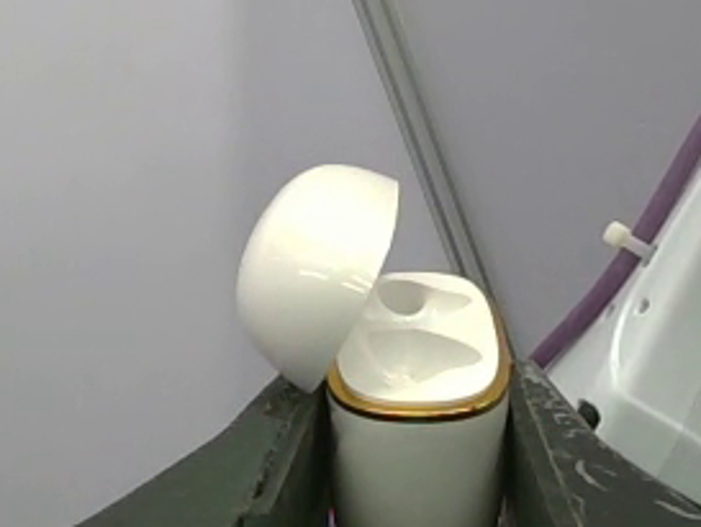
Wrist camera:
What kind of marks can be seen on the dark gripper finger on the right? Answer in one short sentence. It has pale scuffs and scratches on its surface.
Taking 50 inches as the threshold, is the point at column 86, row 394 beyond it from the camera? No.
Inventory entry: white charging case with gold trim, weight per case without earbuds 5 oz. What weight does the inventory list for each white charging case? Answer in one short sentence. The inventory lists each case at 5 oz.
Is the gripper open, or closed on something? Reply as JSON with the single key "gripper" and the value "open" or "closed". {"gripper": "closed"}
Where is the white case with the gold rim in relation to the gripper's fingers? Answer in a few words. Between the two fingers
